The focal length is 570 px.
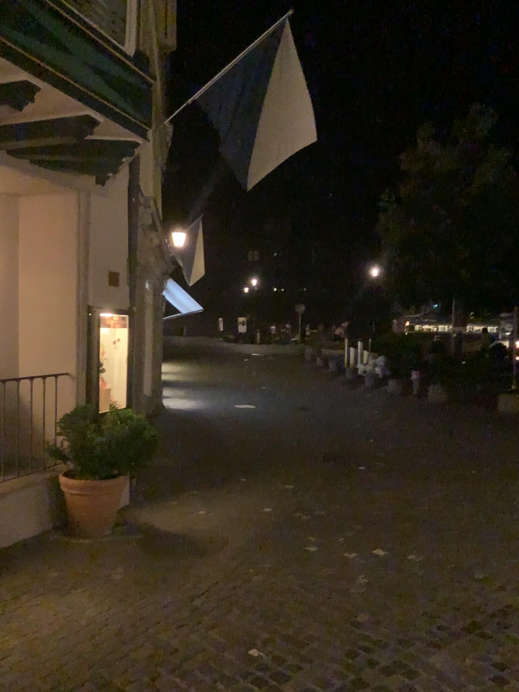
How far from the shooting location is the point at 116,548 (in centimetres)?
438

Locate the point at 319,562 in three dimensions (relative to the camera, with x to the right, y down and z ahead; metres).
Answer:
(0.45, 1.65, 4.23)

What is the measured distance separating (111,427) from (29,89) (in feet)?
8.38

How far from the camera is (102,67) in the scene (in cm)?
373

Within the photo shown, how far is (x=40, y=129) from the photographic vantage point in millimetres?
3764

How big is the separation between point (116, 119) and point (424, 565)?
3.89 meters

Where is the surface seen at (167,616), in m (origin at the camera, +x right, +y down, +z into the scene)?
(-0.53, 1.61, 3.34)

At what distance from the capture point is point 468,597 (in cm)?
373

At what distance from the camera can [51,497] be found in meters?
4.83

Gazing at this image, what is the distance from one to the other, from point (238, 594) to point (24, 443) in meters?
2.24

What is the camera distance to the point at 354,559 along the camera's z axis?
4297 mm

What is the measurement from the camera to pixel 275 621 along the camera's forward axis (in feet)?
10.9

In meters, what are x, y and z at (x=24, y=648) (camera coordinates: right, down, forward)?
(-1.20, 1.60, 2.95)

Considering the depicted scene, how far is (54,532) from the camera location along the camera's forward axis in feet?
15.3

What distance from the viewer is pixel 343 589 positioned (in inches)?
149
